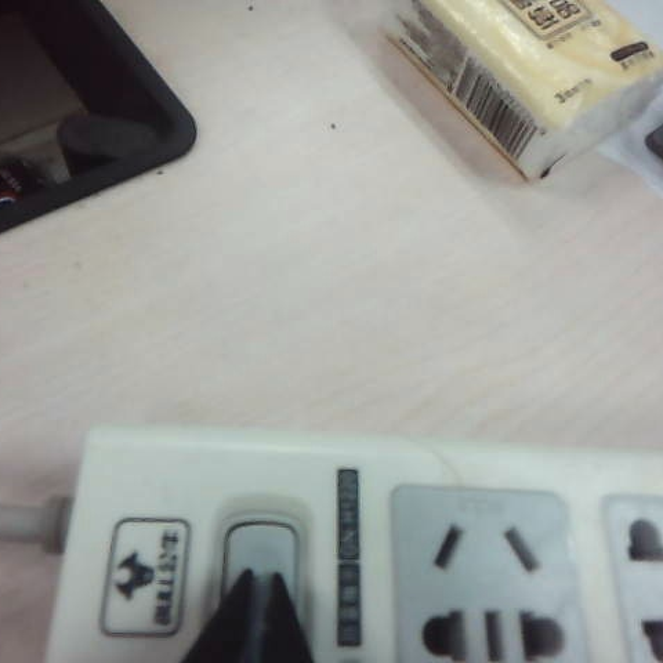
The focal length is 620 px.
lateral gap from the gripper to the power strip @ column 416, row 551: right 2.6 cm
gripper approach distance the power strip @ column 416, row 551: 1.4 cm
